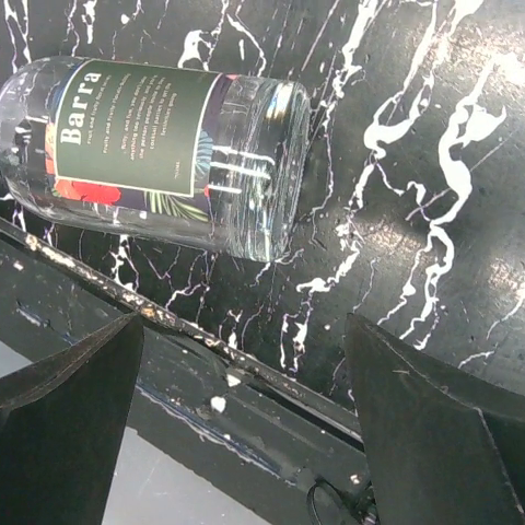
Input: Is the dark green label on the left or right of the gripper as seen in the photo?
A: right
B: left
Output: B: left
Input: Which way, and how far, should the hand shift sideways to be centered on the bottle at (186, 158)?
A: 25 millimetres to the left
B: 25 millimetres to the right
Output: A: 25 millimetres to the left
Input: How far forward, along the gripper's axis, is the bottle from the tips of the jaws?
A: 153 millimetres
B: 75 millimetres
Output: B: 75 millimetres
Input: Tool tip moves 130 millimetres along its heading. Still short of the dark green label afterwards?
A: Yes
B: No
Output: B: No
